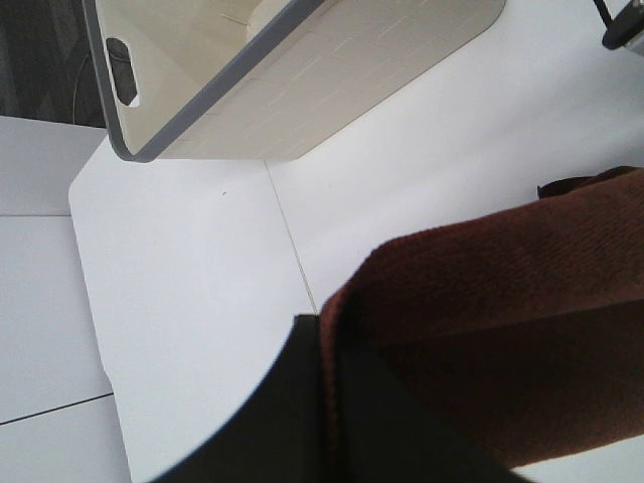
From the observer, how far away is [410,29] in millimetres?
398

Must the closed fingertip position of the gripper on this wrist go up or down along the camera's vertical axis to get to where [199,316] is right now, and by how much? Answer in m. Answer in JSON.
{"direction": "down", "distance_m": 0.115}

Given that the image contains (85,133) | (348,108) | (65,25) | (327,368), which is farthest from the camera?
(65,25)

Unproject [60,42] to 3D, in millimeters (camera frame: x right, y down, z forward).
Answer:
(-1527, -1042, 2954)

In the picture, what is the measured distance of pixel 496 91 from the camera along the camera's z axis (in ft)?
1.44

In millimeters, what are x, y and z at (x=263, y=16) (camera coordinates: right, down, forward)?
(-73, -261, 643)

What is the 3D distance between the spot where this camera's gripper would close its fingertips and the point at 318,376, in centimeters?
2.9

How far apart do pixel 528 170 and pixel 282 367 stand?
1.262 ft

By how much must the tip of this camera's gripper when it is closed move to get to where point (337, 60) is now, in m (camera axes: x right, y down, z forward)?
(0.014, -0.161, 0.285)

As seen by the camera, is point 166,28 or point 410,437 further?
point 166,28

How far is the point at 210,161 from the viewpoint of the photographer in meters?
0.73

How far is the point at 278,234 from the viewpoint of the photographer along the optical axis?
0.63 m

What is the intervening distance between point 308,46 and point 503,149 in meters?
0.19

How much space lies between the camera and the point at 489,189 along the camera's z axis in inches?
17.53

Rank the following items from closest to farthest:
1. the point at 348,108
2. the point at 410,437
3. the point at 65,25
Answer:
the point at 410,437
the point at 348,108
the point at 65,25

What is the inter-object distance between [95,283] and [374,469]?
1041mm

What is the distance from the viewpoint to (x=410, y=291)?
0.12m

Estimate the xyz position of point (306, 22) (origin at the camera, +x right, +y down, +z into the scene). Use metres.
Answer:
(-0.009, -0.133, 0.337)

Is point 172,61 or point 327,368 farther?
point 172,61

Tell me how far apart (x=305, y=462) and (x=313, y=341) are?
38mm

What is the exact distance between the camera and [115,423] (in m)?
0.94

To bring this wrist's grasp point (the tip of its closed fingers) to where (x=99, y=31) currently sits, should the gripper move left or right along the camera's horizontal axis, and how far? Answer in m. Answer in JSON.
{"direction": "left", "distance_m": 0.233}

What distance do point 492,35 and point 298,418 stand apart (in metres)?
0.44

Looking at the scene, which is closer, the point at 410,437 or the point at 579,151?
the point at 410,437

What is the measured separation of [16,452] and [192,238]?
0.47 meters

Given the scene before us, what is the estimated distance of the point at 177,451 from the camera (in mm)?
802

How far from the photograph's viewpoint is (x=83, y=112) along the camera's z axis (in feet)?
9.11
